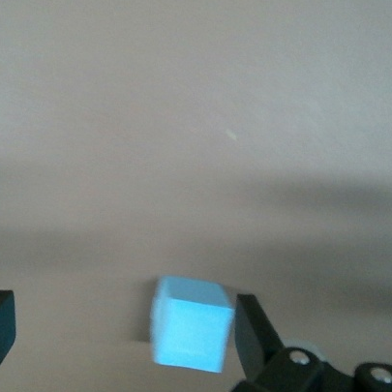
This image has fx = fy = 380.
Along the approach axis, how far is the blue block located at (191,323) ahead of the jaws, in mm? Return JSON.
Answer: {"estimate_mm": 156}
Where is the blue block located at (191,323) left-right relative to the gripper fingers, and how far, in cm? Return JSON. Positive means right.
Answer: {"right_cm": 4.8}
